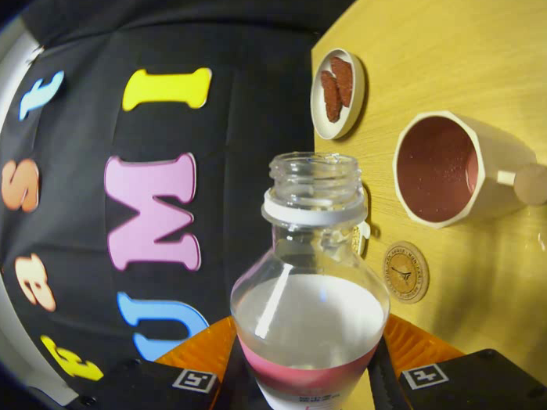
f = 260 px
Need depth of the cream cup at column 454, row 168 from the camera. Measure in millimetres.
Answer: Close to 177 mm.
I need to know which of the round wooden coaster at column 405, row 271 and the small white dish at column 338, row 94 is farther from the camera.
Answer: I'd go with the small white dish.
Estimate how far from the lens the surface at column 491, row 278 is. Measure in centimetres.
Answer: That's 17 cm.
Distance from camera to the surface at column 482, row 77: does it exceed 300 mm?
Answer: Nope
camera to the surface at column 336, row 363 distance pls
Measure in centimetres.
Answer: Maybe 8 cm.
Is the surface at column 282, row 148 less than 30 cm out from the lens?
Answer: Nope
